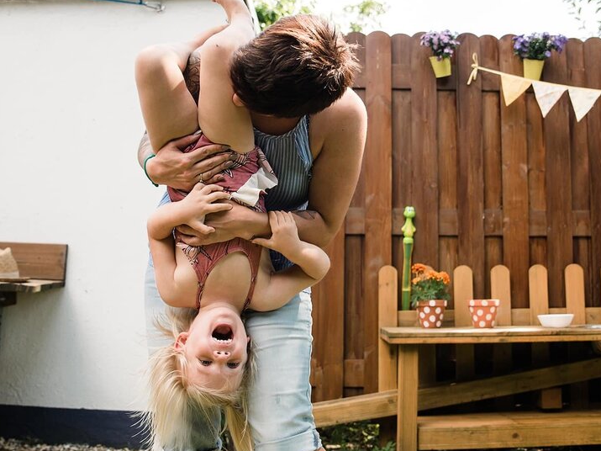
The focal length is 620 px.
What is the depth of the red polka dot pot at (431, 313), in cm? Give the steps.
Edge pixels: (415, 309), (445, 309)
Real size ≈ 16.0 cm
Size in pixels = 445 - 415 = 30 px
Distance from the camera = focal length × real size / size in pixels = 620 × 16.0 / 30 = 330.7 cm
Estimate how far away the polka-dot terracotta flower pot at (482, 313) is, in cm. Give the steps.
Edge pixels: (468, 305), (499, 305)
Real size ≈ 16.5 cm
Size in pixels = 499 - 468 = 31 px
Distance from the camera = focal length × real size / size in pixels = 620 × 16.5 / 31 = 330.0 cm
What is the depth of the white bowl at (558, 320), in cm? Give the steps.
Edge pixels: (538, 320), (573, 319)
Real size ≈ 18.7 cm
Size in pixels = √((573 - 538)² + (320 - 319)²) = 35 px
Distance from the camera = focal length × real size / size in pixels = 620 × 18.7 / 35 = 331.3 cm
